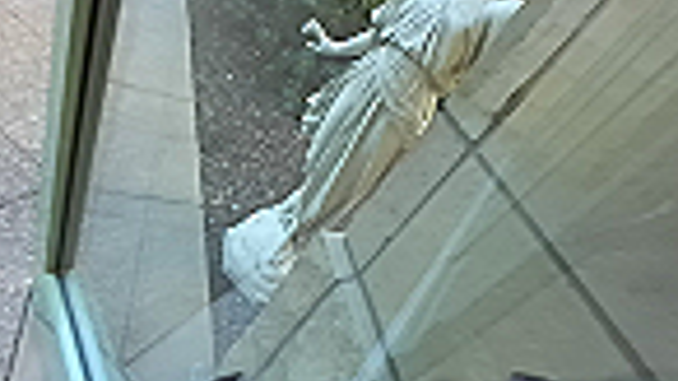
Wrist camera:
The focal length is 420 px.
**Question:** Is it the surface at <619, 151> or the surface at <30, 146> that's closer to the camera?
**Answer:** The surface at <619, 151>.

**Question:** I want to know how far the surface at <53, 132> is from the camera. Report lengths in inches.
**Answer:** ~32.1 inches.

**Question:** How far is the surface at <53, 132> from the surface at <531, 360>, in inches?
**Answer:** ~36.2 inches.

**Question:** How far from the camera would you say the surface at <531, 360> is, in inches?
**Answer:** ~8.4 inches.

